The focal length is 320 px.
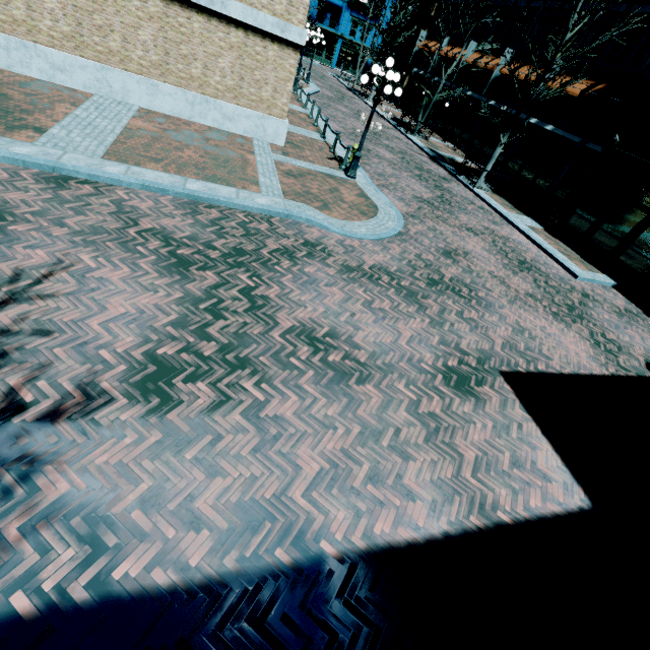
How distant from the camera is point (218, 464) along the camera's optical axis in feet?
12.0

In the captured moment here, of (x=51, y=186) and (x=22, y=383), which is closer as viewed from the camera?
(x=22, y=383)

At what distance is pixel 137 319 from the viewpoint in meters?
4.77

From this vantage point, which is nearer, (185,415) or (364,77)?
(185,415)

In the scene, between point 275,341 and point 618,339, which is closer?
point 275,341

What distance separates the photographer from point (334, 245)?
8344 millimetres

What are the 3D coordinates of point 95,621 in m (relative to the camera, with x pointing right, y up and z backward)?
(-1.80, -2.33, -2.55)

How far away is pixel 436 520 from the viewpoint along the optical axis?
3973 mm

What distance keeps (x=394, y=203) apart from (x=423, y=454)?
33.0 feet

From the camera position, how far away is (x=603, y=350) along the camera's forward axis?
8.73 meters

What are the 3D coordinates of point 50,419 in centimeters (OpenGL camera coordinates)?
(-293, -101, -347)

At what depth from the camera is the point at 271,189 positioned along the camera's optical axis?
30.6ft

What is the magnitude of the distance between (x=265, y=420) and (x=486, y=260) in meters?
9.75

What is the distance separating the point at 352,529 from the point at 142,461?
7.86ft

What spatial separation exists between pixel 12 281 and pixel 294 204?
631 centimetres

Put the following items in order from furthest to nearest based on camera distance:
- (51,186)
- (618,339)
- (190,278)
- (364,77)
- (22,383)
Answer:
(364,77) → (618,339) → (51,186) → (190,278) → (22,383)

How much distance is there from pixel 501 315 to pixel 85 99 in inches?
542

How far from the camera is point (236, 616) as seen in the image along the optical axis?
2.81 metres

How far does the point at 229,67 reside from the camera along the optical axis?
35.5ft

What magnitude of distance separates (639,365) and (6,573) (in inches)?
498

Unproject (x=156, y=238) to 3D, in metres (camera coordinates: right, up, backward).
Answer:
(-3.25, 1.68, -6.29)

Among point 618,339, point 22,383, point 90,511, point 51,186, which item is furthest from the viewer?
point 618,339

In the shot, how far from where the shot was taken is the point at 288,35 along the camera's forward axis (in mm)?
10469
